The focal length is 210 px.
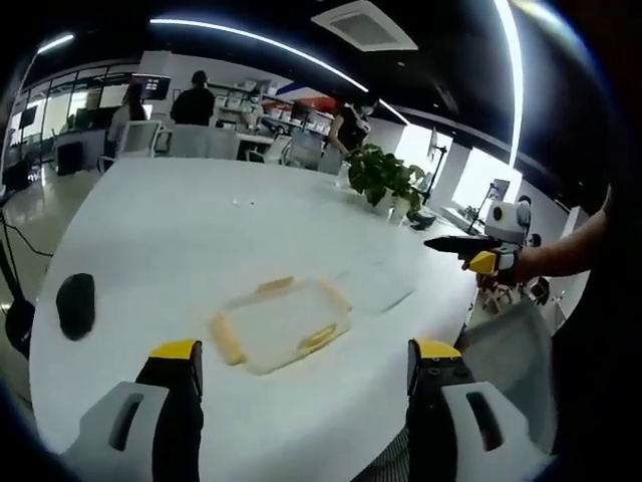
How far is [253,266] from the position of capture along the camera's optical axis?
341 mm

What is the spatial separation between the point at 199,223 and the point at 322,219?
34.9 centimetres

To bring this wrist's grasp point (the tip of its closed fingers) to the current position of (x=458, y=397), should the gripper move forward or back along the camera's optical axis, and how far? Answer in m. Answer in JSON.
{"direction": "back", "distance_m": 0.074}

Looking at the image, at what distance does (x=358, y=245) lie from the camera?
54.4 centimetres

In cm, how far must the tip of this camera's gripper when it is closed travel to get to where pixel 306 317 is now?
16.5

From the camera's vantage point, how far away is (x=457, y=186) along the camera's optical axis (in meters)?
4.397

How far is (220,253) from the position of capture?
0.340 m

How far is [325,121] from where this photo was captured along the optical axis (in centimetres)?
452.5

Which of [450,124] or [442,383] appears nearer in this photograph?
[442,383]

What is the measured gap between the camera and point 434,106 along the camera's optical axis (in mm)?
3920

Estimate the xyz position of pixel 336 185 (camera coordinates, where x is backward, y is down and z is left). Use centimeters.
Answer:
(-114.8, -32.1, -11.7)

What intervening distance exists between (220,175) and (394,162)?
725 mm

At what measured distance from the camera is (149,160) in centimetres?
69.0

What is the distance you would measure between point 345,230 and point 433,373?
0.547 m

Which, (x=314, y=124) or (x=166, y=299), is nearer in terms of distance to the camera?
(x=166, y=299)

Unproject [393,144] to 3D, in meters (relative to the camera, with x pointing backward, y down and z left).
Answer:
(-5.481, -2.913, -2.307)

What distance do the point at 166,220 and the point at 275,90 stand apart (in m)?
5.705

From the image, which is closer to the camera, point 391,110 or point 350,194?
point 350,194

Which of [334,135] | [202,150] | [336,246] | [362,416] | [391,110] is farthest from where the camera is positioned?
[391,110]

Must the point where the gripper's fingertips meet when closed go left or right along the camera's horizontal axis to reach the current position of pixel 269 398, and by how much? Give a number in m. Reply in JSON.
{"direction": "left", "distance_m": 0.043}

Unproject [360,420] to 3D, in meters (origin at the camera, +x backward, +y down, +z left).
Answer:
(-0.163, 0.187, -0.048)

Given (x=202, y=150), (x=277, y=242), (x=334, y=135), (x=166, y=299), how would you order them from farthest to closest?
(x=334, y=135) > (x=202, y=150) > (x=277, y=242) > (x=166, y=299)

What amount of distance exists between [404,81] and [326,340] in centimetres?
534.6

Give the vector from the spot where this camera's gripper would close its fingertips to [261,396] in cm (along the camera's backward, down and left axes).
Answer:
(-4.1, 10.0, 5.1)

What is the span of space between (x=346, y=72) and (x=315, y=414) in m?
5.724

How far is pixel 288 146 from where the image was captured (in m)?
2.709

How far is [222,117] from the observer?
3.994 m
